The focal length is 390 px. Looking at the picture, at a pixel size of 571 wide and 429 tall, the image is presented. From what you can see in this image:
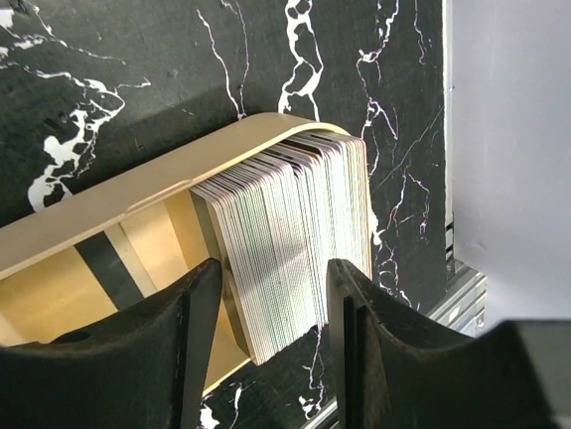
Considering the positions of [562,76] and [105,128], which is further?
[562,76]

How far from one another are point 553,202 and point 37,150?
348mm

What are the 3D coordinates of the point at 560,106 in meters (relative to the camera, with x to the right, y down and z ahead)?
(0.190, -0.074, 0.264)

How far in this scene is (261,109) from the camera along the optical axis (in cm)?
19.6

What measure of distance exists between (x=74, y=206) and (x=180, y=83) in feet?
0.220

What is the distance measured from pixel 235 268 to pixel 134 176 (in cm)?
5.4

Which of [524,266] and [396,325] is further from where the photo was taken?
[524,266]

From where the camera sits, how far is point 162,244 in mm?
185

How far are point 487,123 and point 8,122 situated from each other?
0.321m

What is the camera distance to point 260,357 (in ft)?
0.569

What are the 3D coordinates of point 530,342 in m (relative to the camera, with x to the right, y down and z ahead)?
(0.022, 0.011, 0.033)

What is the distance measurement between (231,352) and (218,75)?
131 mm

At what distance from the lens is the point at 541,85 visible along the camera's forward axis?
0.267 meters

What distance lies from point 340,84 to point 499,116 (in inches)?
6.43

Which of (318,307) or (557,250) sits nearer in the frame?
(318,307)

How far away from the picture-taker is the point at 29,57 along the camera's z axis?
5.38 inches

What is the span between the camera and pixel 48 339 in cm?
16.9

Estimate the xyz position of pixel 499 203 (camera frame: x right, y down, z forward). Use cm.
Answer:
(19.6, -1.0, 35.1)

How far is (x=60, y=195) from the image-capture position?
157 millimetres

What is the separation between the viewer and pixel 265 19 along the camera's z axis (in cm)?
18.1

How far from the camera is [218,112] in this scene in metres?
0.184

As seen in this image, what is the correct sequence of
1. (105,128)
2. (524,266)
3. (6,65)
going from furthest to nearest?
1. (524,266)
2. (105,128)
3. (6,65)

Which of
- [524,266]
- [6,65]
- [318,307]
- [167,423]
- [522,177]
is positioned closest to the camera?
[167,423]
